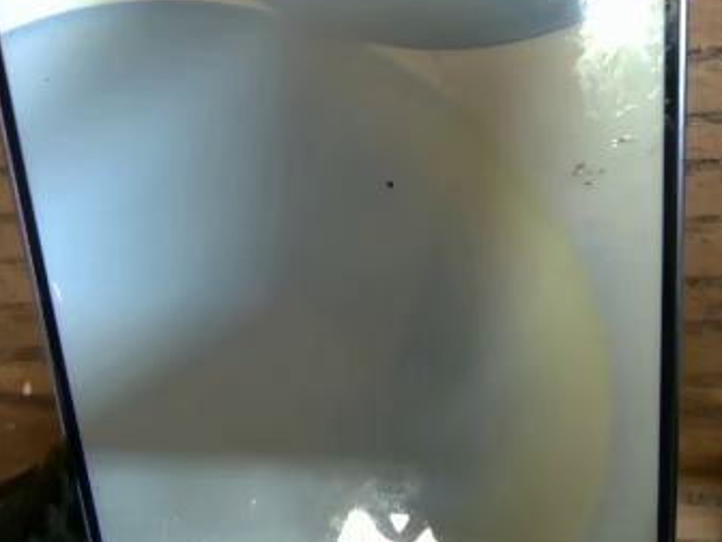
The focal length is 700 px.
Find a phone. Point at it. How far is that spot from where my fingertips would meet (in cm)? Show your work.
Where the fingertips would meet: pixel (422, 502), depth ≈ 9.5 cm
Phone: pixel (338, 61), depth ≈ 8.0 cm
Ahead = object depth - fingertip depth = 8.0 - 9.5 = -1.5 cm
Right of the fingertips ≈ -0.9 cm
Down from the fingertips ≈ -5.6 cm
Distance = √(ahead² + right² + down²) = √((-1.5)² + (-0.9)² + (-5.6)²) = 5.9 cm
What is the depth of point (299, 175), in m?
0.083
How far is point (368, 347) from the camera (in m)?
0.089
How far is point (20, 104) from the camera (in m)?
0.082
